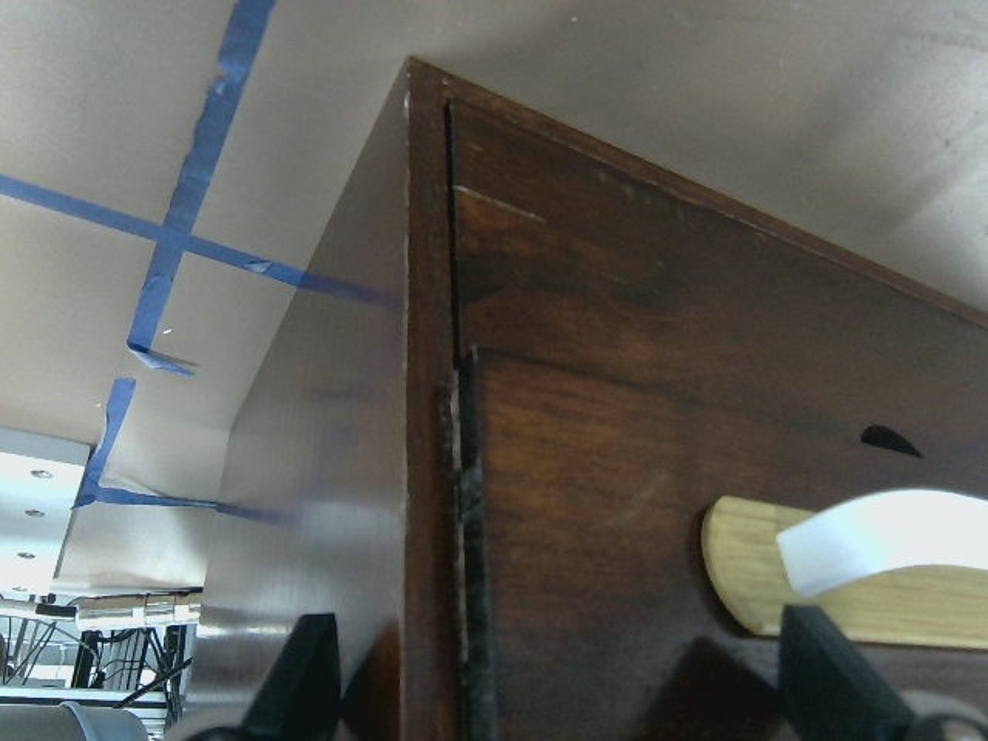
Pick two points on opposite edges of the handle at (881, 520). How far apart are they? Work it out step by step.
True size ≈ 1.8 cm
Opposite edges: (877, 492), (889, 571)
Apparent size = √((889 − 877)² + (571 − 492)²) = 80 px
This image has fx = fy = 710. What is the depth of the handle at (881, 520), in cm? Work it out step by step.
Depth = focal length × true size / apparent size = 710 × 1.8 / 80 = 16.0 cm
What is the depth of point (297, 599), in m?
0.187
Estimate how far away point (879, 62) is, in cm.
23.0
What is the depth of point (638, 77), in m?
0.228
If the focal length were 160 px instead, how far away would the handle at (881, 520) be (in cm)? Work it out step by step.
Depth = focal length × true size / apparent size = 160 × 1.8 / 80 = 3.6 cm
